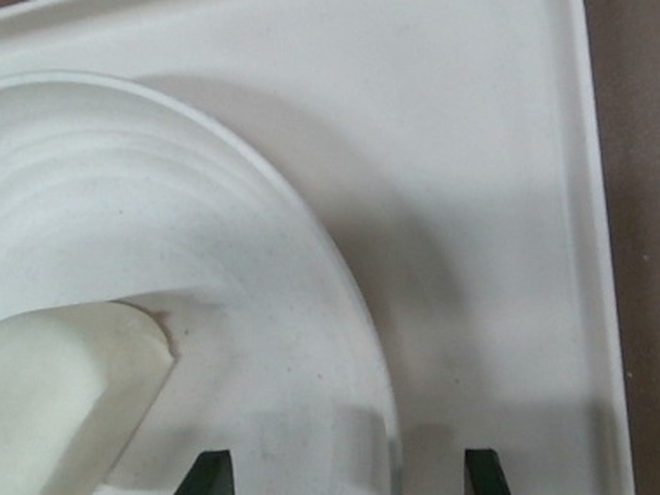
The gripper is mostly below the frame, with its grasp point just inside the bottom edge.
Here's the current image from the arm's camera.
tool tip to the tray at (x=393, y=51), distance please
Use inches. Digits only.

4.3

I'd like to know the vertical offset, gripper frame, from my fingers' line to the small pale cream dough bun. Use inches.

0.7 up

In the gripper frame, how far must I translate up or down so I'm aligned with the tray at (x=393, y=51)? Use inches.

4.2 up

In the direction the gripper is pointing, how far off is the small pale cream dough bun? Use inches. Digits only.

0.3

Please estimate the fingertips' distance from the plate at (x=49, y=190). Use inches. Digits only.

5.1

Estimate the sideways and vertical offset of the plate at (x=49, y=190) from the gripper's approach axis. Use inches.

3.8 left and 2.7 up

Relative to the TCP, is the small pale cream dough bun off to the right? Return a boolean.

False

